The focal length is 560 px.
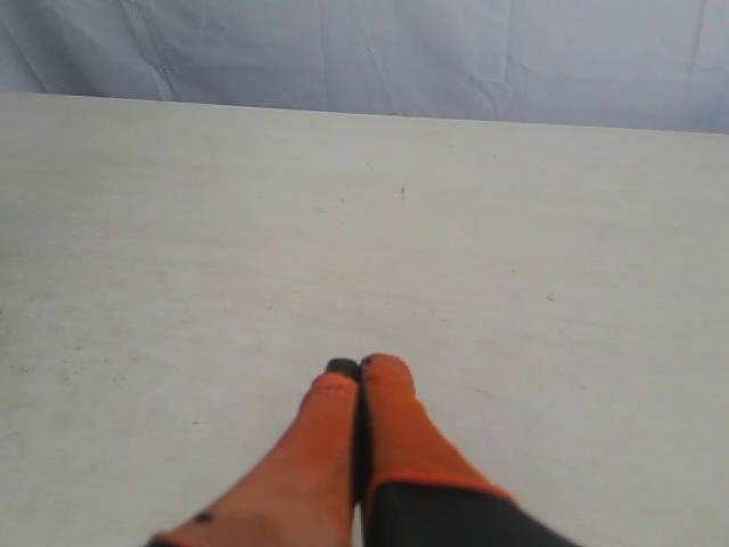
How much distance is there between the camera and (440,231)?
45.6cm

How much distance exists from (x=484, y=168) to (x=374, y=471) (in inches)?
19.19

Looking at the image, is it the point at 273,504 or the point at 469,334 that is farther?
the point at 469,334

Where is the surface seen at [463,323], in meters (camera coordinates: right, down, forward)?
(0.066, 0.048, 0.368)

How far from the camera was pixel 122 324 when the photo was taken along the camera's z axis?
0.377 metres

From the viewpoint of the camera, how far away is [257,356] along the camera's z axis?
1.150 feet

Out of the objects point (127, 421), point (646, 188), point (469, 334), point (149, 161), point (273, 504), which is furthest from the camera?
point (149, 161)

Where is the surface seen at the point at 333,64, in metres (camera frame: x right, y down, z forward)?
(-0.040, -0.245, 0.748)

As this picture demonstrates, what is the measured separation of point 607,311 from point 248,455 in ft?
0.799

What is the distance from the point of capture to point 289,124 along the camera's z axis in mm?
642

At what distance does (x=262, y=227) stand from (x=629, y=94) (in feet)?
1.620

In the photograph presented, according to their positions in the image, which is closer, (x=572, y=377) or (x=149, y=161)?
(x=572, y=377)

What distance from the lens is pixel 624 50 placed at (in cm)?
66.1

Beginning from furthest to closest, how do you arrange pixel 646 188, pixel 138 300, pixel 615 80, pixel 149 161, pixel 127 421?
pixel 615 80 → pixel 149 161 → pixel 646 188 → pixel 138 300 → pixel 127 421

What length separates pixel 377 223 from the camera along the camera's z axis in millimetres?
468

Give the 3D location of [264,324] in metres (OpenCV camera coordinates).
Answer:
(-0.065, 0.050, 0.373)

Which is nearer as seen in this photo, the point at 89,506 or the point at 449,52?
the point at 89,506

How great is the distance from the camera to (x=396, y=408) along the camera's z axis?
0.301 ft

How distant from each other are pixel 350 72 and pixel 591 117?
316 mm

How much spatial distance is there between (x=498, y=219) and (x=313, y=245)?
0.155 metres

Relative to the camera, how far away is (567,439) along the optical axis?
296 millimetres

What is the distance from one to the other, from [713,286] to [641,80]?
1.237 feet

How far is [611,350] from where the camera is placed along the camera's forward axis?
1.134ft
